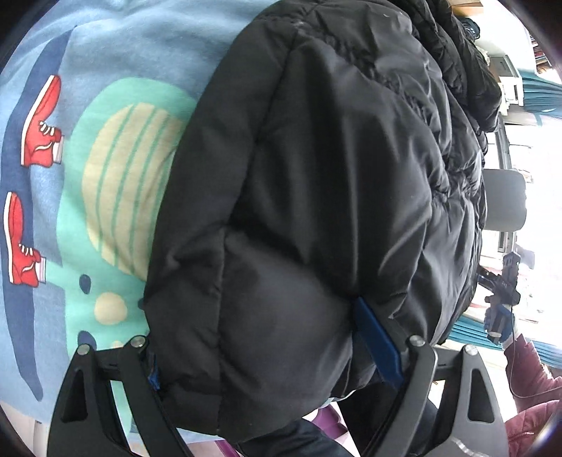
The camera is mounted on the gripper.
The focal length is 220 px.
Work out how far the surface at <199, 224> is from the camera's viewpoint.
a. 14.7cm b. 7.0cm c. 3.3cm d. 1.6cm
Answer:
b
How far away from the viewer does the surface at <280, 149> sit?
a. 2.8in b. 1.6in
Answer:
a
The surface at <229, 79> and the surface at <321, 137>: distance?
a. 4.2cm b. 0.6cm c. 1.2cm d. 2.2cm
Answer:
a
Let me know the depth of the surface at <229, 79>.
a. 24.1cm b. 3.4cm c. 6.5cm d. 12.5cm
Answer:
c
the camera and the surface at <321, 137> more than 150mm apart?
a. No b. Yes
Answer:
a
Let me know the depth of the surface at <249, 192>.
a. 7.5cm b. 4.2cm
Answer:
a
